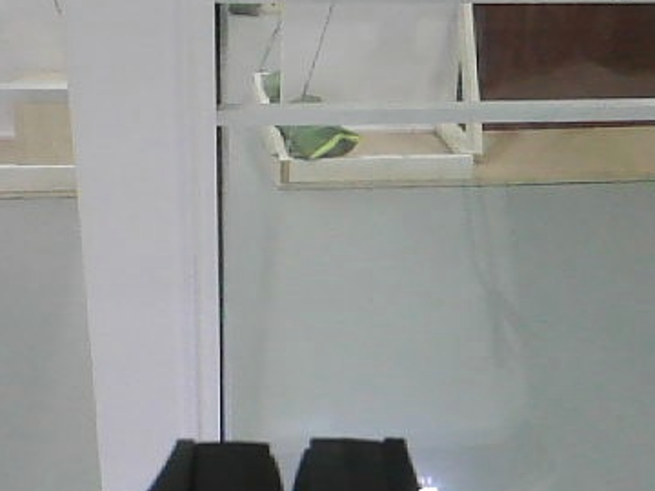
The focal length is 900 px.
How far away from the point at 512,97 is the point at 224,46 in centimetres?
16.6

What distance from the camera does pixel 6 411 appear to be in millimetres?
557

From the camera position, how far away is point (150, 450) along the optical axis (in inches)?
21.99

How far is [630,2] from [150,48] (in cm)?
26.3

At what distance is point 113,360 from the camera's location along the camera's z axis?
0.528 metres

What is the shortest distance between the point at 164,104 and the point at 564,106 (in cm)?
22.7

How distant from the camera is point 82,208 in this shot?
48.6 cm

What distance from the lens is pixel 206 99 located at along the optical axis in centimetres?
47.0

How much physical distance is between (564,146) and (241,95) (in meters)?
0.192

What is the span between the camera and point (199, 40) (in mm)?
457

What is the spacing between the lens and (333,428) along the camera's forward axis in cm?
59.7

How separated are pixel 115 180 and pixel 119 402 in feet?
0.472

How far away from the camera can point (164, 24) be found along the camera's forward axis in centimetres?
45.2

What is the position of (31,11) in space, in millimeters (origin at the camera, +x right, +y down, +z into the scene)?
(-151, -120, 460)

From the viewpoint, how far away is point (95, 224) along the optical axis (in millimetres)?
490

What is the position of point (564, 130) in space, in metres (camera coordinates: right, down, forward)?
(0.137, -0.067, 0.530)

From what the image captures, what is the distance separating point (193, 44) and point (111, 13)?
0.043 meters

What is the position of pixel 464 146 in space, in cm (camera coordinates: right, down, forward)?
(7.9, -5.7, 52.5)
